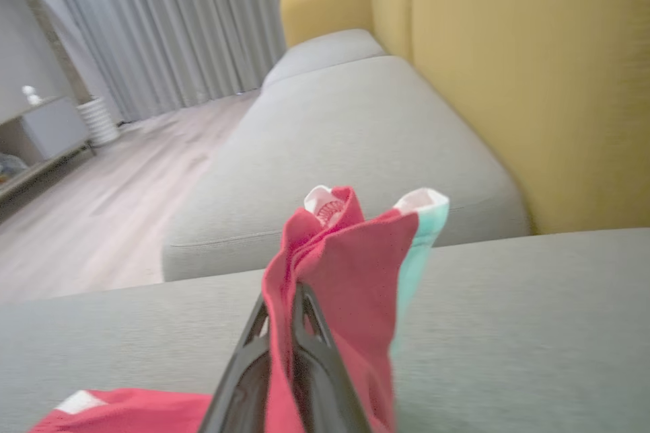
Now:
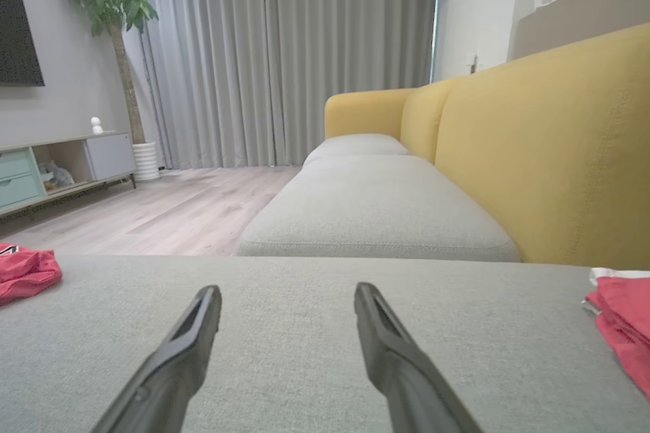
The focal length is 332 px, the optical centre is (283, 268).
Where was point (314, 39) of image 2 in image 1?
out of view
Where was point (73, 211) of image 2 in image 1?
[34, 199]
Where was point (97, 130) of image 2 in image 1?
[33, 100]
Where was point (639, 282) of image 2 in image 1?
out of view
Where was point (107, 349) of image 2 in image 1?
out of view
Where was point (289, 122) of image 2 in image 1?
[245, 35]
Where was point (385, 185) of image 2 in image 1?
[342, 117]
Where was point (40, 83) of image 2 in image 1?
out of view
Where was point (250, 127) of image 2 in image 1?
[204, 52]
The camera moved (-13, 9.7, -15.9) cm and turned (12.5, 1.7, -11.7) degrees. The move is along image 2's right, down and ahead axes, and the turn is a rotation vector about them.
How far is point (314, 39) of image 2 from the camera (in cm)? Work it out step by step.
Same point in image 1: out of view, so can't triangulate
Estimated depth ≈ 314.4 cm
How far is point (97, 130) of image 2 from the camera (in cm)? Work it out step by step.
Same point in image 1: (33, 100)
Lens distortion: too large to triangulate
Estimated depth ≈ 274.5 cm
